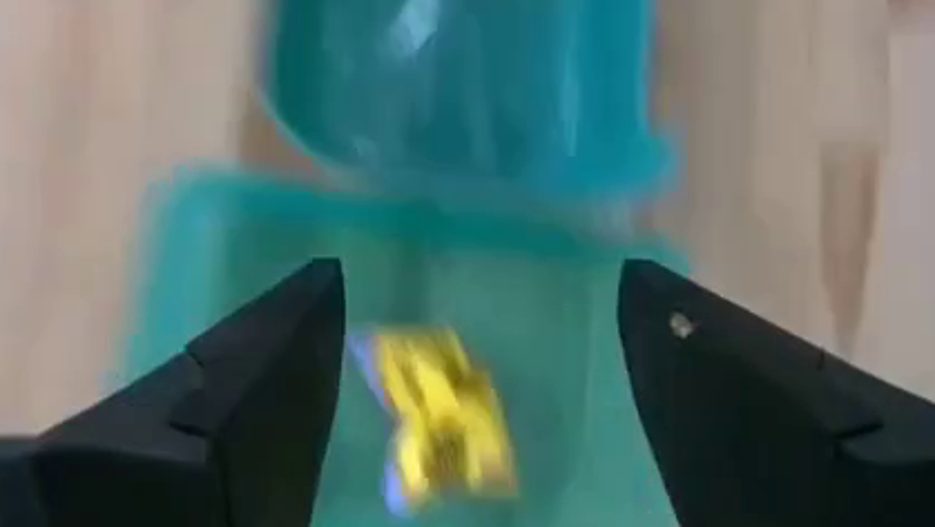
whats the distance gripper tips -> the yellow candy packet at column 431, row 411
About 17.1 cm straight-line.
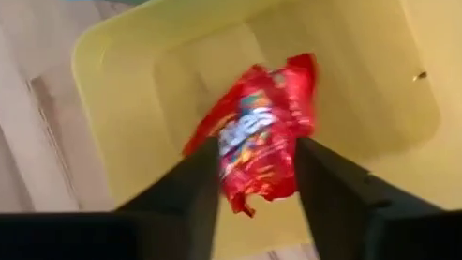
whats the distance gripper tips -> the red candy packet at column 260, row 129
About 4.7 cm straight-line.
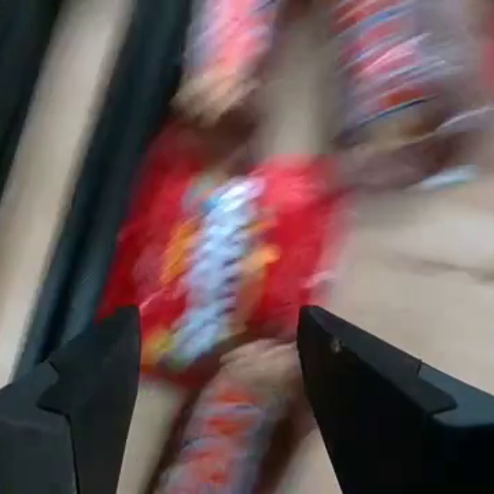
whats the distance gripper tips -> the black frame rail at column 92, row 194
About 6.8 cm straight-line.
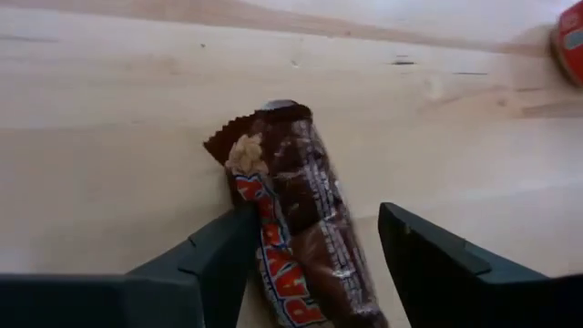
whats the distance gripper tips -> the dark brown candy bar at column 305, row 196
About 2.1 cm straight-line.
